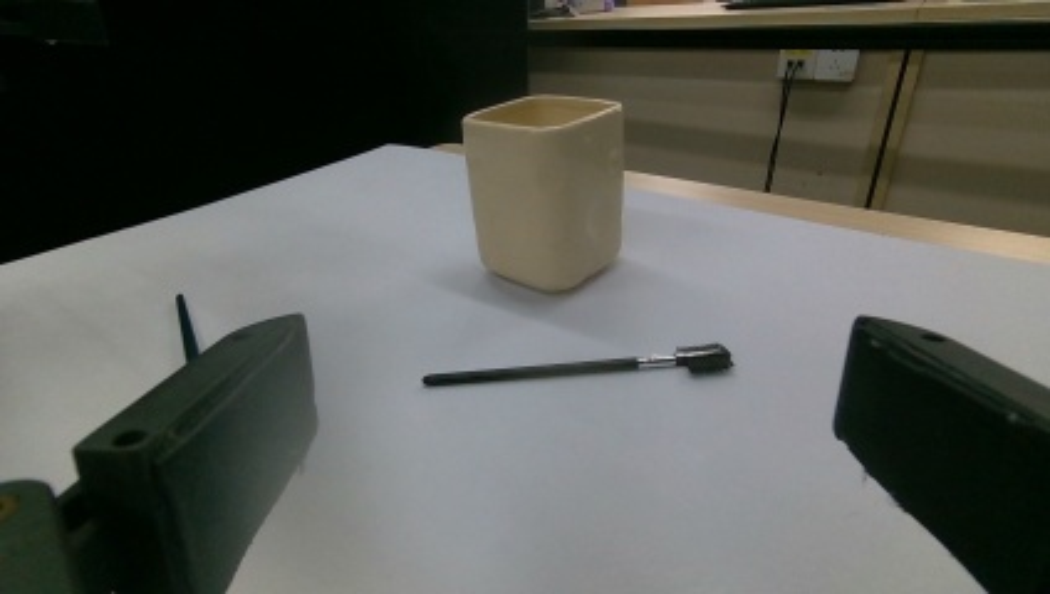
The distance separating the cup at pixel column 546, row 189 and the black brush at pixel column 583, row 365 is roughly 4 inches.
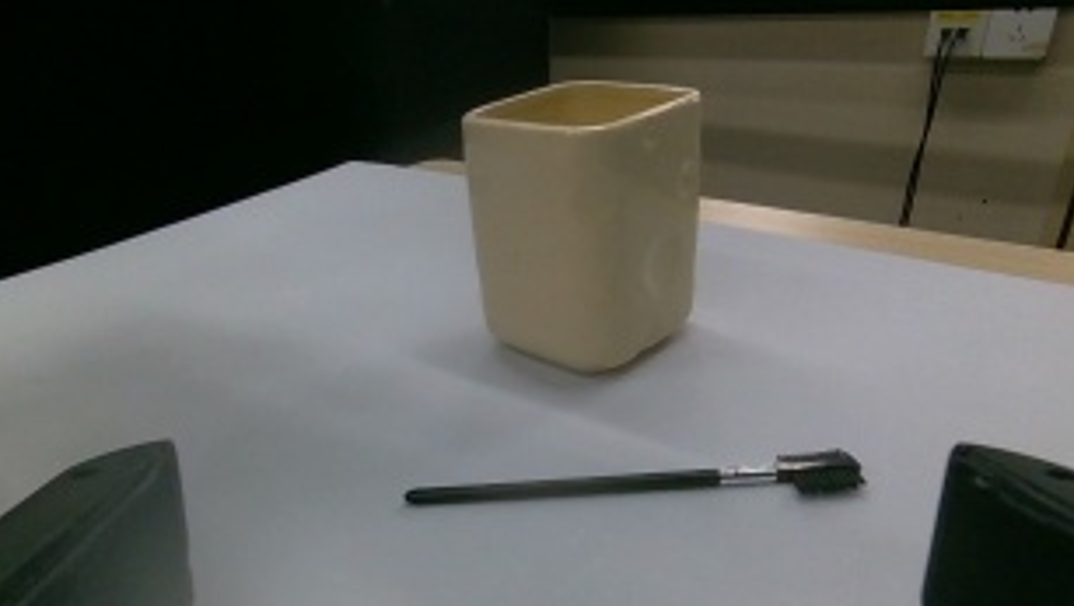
The distance separating the thin brush at pixel column 631, row 481 and the cup at pixel column 585, row 222 is roughly 4 inches.
